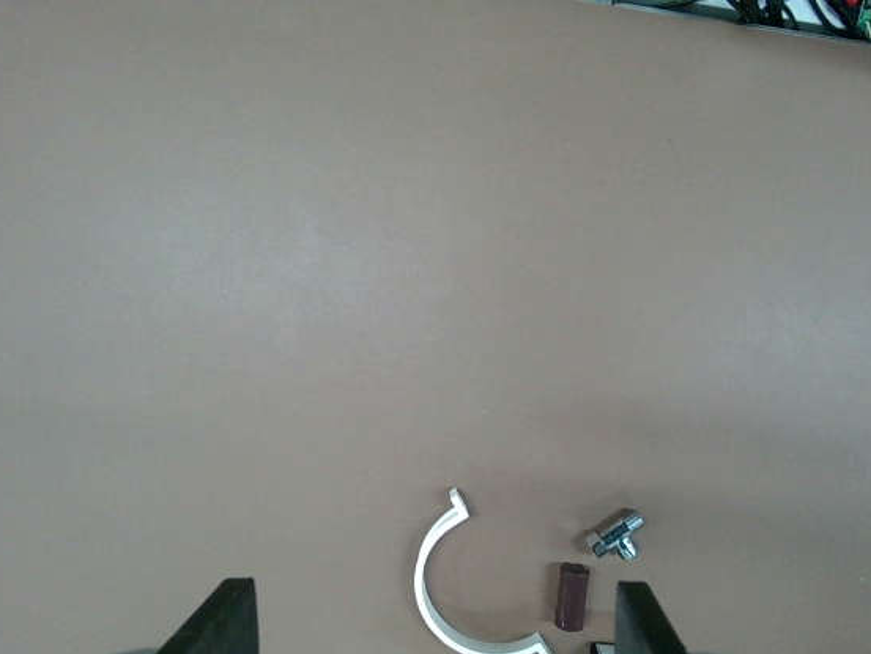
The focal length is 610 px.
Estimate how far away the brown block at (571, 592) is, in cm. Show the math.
Real size ≈ 6.7 cm
Edges: (567, 631), (575, 564)
Size in the image = sqrt((575 - 567)^2 + (631 - 564)^2) = 67 px
Distance from the camera = focal length * real size / size in the image = 610 * 6.7 / 67 = 61.0 cm
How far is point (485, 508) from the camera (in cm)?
61.8
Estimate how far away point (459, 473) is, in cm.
61.5
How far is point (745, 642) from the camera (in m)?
0.633
